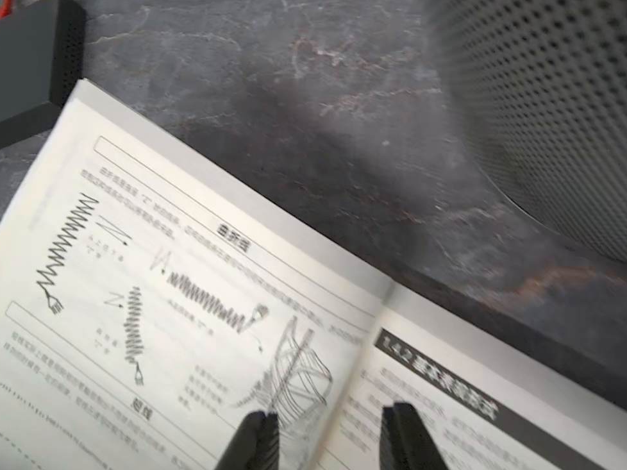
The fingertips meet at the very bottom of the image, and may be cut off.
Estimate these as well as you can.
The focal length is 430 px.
What's the distance from the claw tips to the book?
Options: 20.0 cm | 6.5 cm | 11.4 cm | 35.1 cm
11.4 cm
